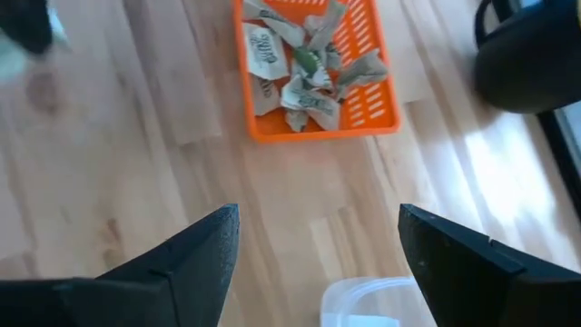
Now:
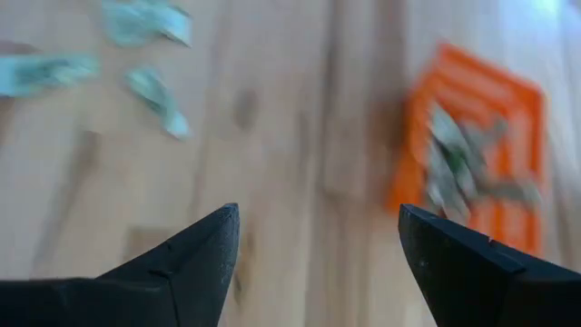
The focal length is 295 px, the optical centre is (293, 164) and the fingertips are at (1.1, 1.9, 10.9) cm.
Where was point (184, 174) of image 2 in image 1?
out of view
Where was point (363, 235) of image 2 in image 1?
[237, 175]
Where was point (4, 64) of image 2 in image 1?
out of view
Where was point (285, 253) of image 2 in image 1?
[158, 223]
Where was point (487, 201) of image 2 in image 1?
[348, 87]
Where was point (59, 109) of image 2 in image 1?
out of view
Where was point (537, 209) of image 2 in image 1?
[389, 79]
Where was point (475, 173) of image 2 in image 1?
[328, 65]
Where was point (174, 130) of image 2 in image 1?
out of view
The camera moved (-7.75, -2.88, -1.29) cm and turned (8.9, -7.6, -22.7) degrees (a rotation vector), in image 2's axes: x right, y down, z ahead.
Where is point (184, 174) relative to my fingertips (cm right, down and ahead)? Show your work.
Match in image 1: out of view, so can't triangulate
Depth ≈ 21.9 cm
Right of the camera = (x − centre x) × depth / focal length = (184 − 293) × 21.9 / 295 = -8.1 cm
Down from the camera = (y − centre y) × depth / focal length = (174 − 164) × 21.9 / 295 = 0.7 cm
Offset = (right, down, depth) − fingertips = (-8.1, 0.7, 21.9) − (1.1, 1.9, 10.9) = (-9.2, -1.2, 11.0) cm
Between the fingers? no
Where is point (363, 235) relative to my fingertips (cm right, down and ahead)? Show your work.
Match in image 1: (237, 175)
Lens distortion: small
With the camera's turn undone = (237, 175) rotated by (-8.9, 7.6, 22.7) degrees = (267, 205)
Shift in x = 267 − 363 = -96 px
Pixels from centre = 267 − 293 = -26 px
Depth = (focal length × move right − pixels from centre × move ahead) / shift = (295 × (-7.75) − (-26) × (-1.29)) / (-96) = (-2286.25 − 33.54) / (-96) = -2319.79 / (-96) = 24.2 cm
Right of the camera = (x − centre x) × depth / focal length = (363 − 293) × 24.2 / 295 = 5.7 cm
Down from the camera = (y − centre y) × depth / focal length = (235 − 164) × 24.2 / 295 = 5.8 cm
Offset = (right, down, depth) − fingertips = (5.7, 5.8, 24.2) − (1.1, 1.9, 10.9) = (4.6, 3.9, 13.3) cm
Between the fingers? no
